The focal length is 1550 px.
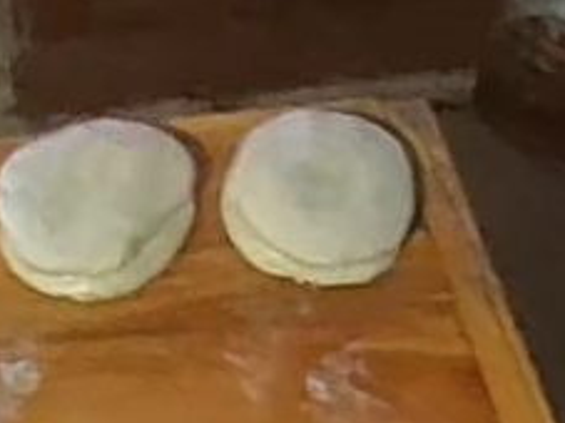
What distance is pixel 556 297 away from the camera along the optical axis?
1.980 metres

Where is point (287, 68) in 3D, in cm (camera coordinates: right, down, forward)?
(0.6, -18.4, 200.8)

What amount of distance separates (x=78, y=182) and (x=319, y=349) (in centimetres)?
15.4

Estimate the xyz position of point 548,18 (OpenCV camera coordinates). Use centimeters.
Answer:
(32.4, -23.6, 194.0)

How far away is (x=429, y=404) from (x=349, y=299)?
0.070 metres

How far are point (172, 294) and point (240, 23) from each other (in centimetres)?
123.1

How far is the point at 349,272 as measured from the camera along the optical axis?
789 mm

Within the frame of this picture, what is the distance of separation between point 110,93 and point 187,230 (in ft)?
4.106

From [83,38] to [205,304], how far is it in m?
1.262

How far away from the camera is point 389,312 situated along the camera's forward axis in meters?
0.791

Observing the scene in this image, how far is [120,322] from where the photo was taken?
30.48 inches

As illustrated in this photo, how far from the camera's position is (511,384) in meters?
0.768

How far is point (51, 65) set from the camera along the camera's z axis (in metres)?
2.010

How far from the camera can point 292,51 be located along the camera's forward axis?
1995mm

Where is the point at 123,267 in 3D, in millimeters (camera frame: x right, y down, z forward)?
(-81, 28, 781)

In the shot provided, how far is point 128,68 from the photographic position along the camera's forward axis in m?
2.019

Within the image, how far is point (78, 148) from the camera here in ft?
2.678
